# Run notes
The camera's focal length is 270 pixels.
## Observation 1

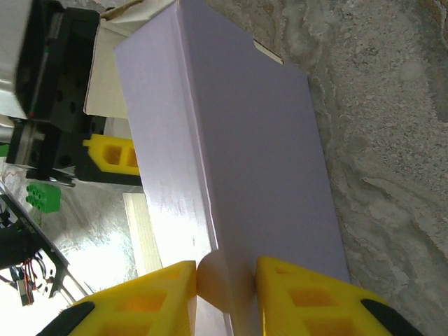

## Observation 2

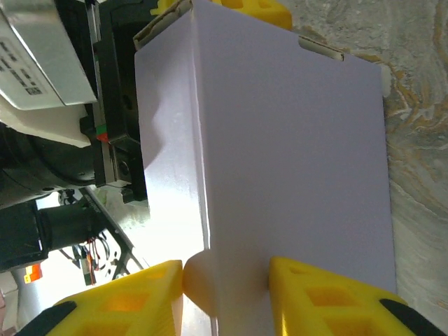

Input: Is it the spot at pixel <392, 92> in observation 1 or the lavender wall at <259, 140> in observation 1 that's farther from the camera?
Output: spot at pixel <392, 92> in observation 1
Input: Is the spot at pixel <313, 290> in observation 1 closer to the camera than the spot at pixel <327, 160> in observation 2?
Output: yes
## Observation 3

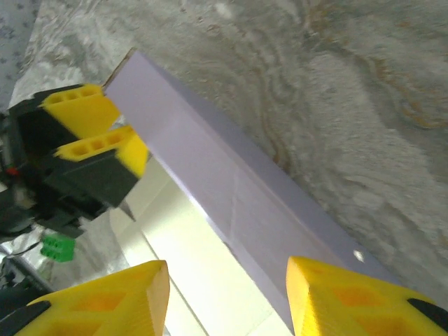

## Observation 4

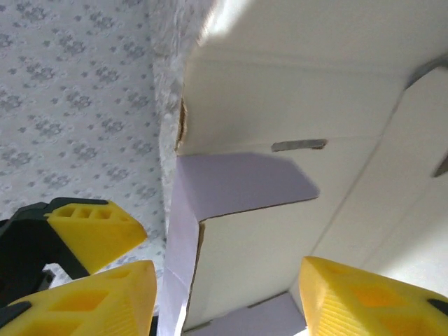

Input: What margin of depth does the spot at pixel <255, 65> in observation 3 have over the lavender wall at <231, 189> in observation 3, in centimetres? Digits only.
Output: 15.7
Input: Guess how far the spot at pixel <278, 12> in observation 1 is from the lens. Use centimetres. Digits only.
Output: 21.0
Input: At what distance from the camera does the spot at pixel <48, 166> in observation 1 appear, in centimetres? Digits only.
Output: 15.6
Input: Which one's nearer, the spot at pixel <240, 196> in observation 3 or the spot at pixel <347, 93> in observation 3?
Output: spot at pixel <240, 196> in observation 3
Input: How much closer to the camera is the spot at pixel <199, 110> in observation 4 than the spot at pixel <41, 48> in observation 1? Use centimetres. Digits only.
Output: 3.5
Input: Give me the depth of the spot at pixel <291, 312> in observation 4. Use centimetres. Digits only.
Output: 28.3
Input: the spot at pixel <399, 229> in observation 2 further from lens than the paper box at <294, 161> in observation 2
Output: yes
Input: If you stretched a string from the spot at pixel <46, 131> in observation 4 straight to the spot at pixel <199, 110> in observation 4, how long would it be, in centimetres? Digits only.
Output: 60.8
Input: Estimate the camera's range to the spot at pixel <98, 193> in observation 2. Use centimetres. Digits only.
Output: 41.1
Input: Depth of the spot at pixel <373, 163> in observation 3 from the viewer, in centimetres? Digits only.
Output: 24.2
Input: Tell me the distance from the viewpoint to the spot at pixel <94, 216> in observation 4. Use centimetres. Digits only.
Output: 18.7
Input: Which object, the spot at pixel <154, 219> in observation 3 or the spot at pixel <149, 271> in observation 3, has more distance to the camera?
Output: spot at pixel <154, 219> in observation 3
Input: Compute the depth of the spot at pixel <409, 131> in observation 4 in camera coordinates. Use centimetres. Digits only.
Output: 16.6
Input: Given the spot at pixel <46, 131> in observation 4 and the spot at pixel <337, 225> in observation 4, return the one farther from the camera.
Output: spot at pixel <46, 131> in observation 4
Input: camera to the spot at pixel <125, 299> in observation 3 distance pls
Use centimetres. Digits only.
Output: 6.6
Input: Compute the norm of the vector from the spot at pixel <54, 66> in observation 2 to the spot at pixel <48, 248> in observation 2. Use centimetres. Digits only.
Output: 36.5
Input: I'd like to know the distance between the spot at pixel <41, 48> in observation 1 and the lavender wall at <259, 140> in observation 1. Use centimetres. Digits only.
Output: 12.5
